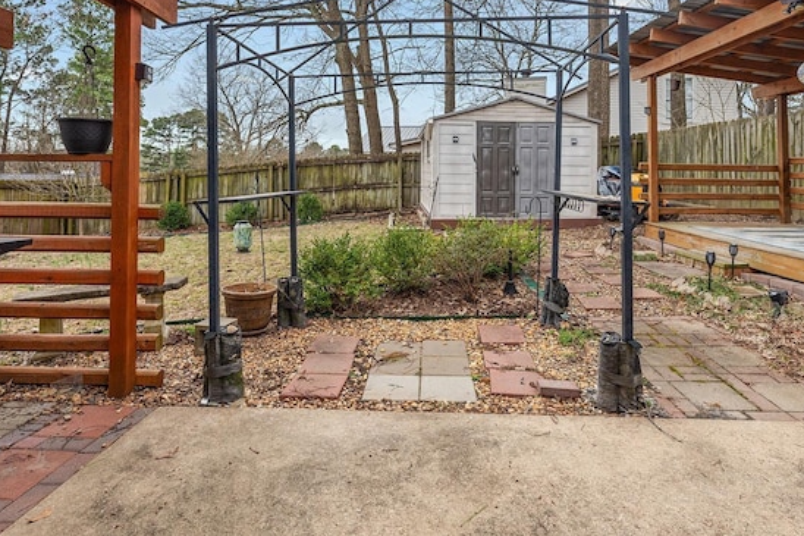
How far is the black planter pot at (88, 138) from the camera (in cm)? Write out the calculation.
Edges: (60, 135), (112, 135)
Real size ≈ 26.3 cm
Apparent size = 112 - 60 = 52 px
Focal length ≈ 540 px
Distance = focal length · real size / apparent size = 540 · 26.3 / 52 = 273.1 cm
